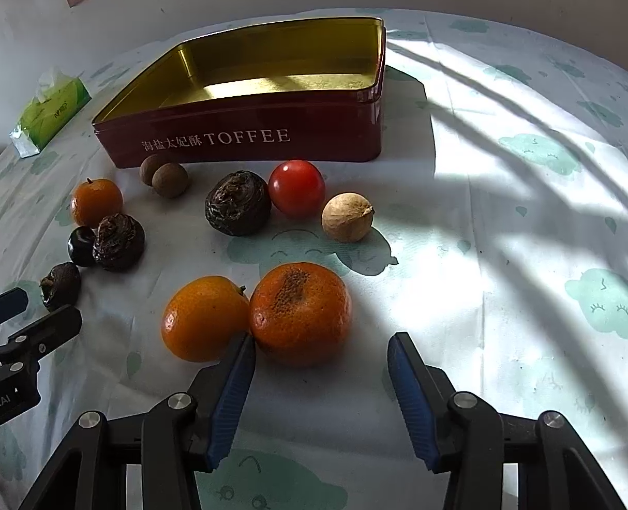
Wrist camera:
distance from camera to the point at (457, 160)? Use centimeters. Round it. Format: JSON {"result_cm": 19}
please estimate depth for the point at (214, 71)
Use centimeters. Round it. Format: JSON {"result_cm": 32}
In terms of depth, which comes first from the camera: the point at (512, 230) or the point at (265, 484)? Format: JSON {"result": "point at (265, 484)"}
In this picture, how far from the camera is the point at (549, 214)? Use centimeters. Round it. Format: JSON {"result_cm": 15}
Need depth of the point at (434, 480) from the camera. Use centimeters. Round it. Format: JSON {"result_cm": 9}
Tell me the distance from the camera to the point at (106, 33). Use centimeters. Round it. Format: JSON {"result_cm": 60}
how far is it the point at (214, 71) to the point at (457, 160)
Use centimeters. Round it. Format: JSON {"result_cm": 30}
